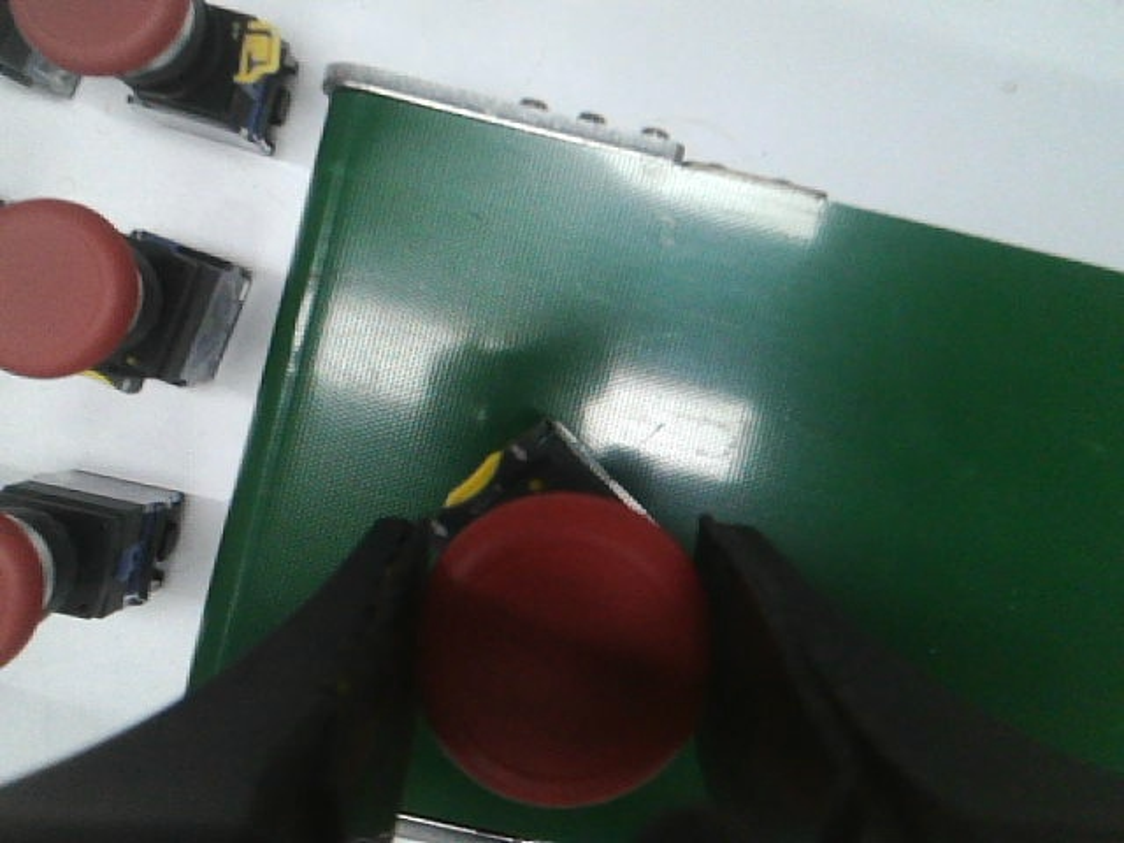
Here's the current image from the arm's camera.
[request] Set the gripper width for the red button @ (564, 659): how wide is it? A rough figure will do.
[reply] 4 cm.
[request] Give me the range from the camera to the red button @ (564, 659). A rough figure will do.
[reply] 11 cm.
